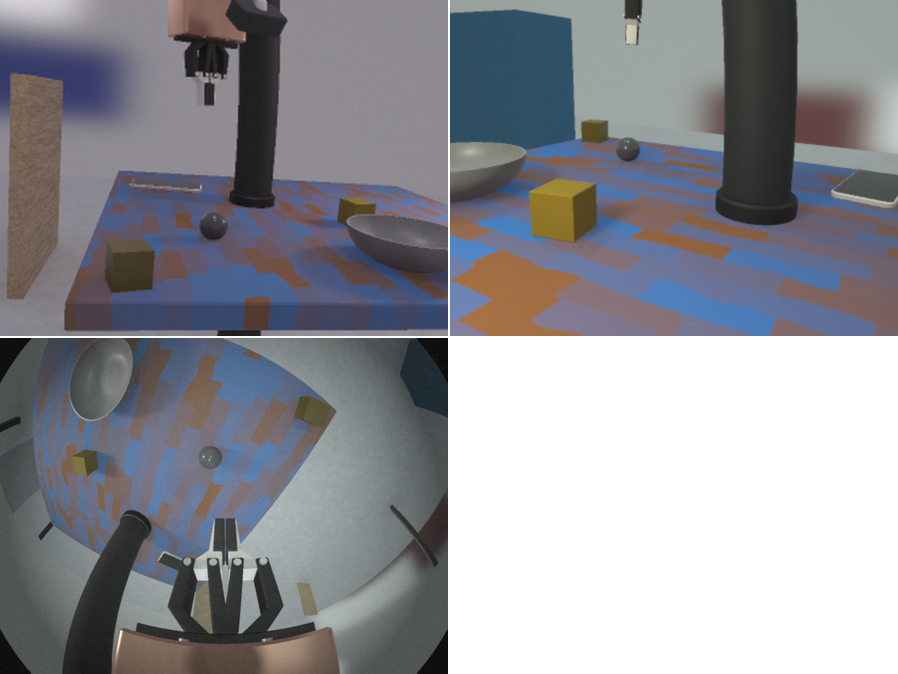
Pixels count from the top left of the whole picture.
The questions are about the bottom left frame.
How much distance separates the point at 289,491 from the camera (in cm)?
115.0

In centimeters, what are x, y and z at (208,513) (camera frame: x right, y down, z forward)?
(-3.4, 1.7, 35.3)

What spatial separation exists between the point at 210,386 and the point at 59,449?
0.430 m

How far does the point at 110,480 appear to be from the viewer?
306 mm

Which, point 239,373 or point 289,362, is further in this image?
point 289,362

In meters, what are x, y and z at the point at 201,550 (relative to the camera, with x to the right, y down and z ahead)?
(-0.064, 0.127, 0.432)

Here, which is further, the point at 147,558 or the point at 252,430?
the point at 147,558

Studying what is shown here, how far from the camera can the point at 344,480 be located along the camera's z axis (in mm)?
1060

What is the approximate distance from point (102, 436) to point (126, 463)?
0.086 m

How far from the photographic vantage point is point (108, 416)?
221 mm

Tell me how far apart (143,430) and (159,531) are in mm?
253

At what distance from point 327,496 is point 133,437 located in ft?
4.584

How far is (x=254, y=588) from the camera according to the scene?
209.1 centimetres

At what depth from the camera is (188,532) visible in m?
0.390

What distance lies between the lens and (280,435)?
0.249 meters

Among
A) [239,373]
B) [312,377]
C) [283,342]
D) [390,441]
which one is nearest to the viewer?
[239,373]

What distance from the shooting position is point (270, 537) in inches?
57.01
